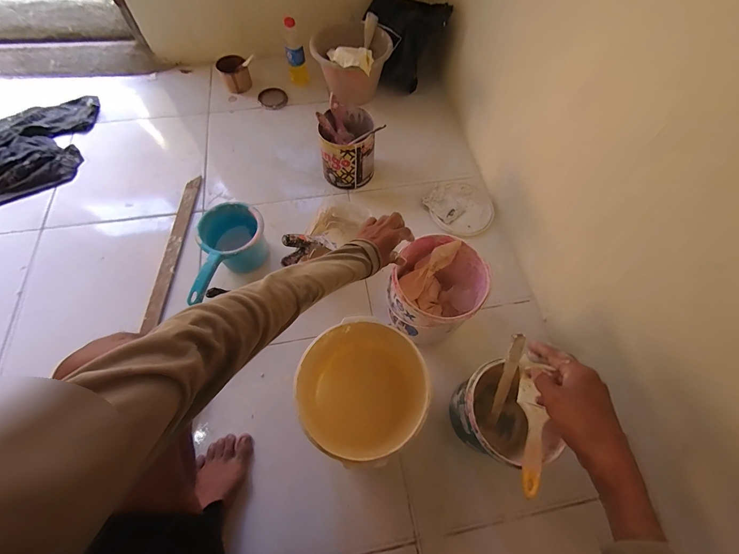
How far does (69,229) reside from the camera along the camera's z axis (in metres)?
0.811

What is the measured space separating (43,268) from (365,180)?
2.794 ft

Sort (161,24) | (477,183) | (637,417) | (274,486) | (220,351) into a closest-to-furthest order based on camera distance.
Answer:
(220,351) < (274,486) < (637,417) < (477,183) < (161,24)

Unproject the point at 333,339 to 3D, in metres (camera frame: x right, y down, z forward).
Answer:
(-0.064, 0.112, 0.555)

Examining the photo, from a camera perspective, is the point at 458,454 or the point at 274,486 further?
the point at 458,454

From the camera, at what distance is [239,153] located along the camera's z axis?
95.1cm

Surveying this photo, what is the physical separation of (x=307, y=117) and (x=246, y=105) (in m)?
0.227

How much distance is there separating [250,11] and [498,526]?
156.7 centimetres

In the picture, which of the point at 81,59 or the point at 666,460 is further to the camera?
the point at 81,59

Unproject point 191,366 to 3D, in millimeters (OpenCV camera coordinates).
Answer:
(-146, 74, 256)

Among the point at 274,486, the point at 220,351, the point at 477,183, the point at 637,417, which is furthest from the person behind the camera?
the point at 477,183

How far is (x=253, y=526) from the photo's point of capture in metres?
0.557

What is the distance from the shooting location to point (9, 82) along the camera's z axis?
3.453 feet

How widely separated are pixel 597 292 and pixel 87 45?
5.803 feet

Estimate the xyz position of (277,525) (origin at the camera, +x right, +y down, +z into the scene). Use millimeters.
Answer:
(-165, 448, 561)

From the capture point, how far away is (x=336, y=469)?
0.606 meters

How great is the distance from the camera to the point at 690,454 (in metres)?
0.581

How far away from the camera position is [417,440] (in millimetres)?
731

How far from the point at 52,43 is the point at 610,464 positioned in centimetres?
181.6

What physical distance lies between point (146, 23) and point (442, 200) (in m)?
1.146

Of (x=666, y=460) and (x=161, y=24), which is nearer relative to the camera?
(x=666, y=460)

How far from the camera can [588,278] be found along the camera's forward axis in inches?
27.04

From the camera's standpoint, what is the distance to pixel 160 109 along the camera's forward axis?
1.112 metres
